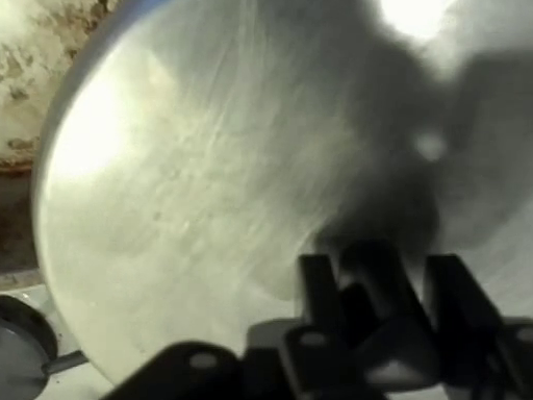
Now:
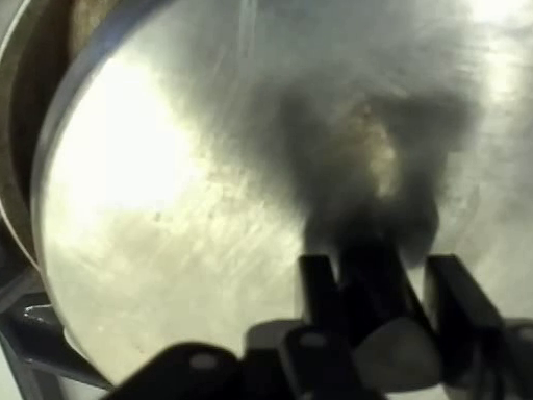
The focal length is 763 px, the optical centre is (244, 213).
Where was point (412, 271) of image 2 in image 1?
moved
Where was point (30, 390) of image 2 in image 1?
out of view
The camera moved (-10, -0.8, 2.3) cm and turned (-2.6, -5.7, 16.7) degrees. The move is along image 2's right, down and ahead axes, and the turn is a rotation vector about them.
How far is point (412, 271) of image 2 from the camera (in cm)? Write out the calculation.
Match in image 1: it moved, so can't triangulate
Depth by eye ≈ 17.3 cm
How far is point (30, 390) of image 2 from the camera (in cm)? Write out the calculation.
Match in image 1: out of view, so can't triangulate
Depth by eye ≈ 36.7 cm
